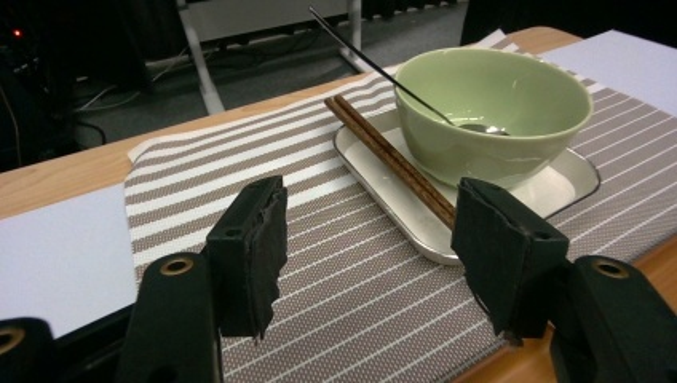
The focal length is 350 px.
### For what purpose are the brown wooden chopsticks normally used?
Picking up and eating food.

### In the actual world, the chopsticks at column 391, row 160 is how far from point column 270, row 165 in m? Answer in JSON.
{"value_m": 0.100}

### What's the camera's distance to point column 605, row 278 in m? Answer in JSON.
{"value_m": 0.064}

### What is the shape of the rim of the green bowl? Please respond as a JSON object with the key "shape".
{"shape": "round"}

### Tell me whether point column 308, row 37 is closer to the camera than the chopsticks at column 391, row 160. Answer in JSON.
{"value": false}

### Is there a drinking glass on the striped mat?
No, there is not.

